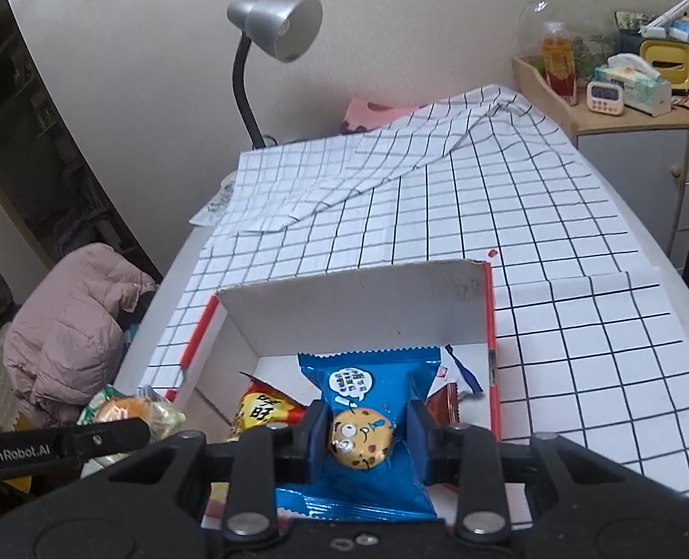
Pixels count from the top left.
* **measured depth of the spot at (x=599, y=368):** 317mm.
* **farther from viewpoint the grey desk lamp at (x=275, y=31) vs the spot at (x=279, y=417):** The grey desk lamp at (x=275, y=31).
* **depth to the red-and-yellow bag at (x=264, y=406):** 336mm.
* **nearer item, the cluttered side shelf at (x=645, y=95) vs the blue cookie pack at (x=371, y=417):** The blue cookie pack.
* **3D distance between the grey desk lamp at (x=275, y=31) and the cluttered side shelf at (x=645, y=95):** 717mm.
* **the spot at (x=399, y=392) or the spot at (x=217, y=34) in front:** The spot at (x=399, y=392).
